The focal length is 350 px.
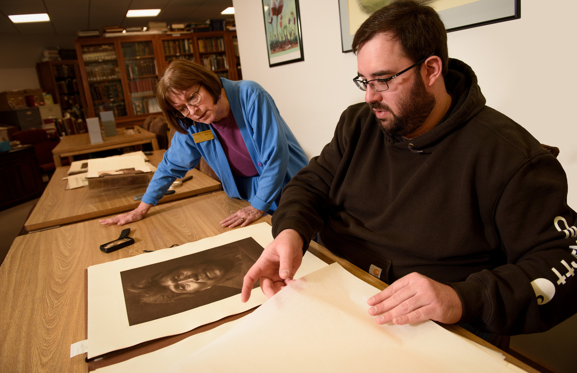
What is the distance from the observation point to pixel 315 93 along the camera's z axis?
2580 mm

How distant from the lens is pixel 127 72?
255 inches

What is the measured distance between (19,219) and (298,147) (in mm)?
4066

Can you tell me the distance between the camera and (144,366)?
2.02 ft

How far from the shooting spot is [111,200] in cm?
161

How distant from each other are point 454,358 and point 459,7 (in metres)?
1.51

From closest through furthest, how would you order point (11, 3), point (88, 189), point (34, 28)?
point (88, 189) < point (11, 3) < point (34, 28)

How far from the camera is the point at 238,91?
1.59 m

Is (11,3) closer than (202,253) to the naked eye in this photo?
No

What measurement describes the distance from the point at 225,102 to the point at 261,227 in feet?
2.34

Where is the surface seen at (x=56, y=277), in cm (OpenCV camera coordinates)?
(-65, 25, 96)

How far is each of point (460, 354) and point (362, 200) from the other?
0.51 meters

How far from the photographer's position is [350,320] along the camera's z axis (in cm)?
62

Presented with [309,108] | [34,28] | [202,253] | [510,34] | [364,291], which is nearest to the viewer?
[364,291]

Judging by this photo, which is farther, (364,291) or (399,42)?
(399,42)

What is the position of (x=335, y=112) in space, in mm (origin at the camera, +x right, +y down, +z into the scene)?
(325, -510, 2385)

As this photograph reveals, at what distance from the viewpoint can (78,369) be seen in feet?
2.07

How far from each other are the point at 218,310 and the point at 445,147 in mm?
654

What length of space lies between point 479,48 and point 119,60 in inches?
255

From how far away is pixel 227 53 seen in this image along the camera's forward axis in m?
6.90

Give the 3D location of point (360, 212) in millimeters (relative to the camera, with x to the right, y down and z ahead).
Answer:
(210, 76, 1004)

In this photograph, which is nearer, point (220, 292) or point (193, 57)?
point (220, 292)

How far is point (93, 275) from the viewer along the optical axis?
0.94 m
